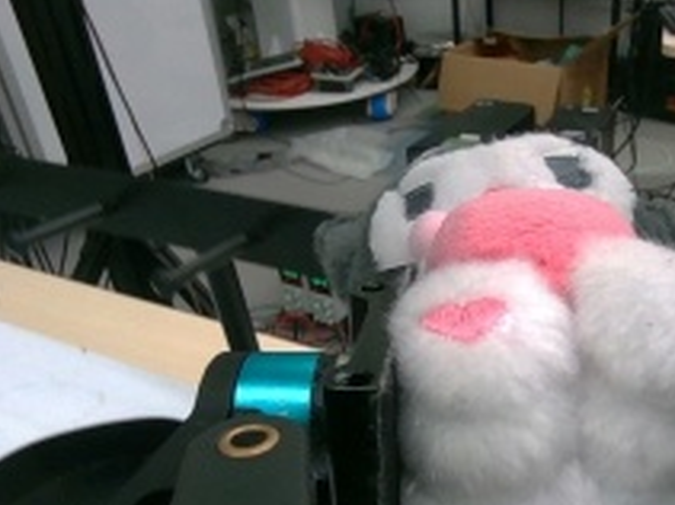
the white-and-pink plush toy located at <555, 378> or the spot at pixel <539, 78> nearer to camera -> the white-and-pink plush toy located at <555, 378>
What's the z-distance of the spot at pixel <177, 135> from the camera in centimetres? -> 240.4 cm
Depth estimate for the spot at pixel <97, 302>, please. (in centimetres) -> 62.0 cm
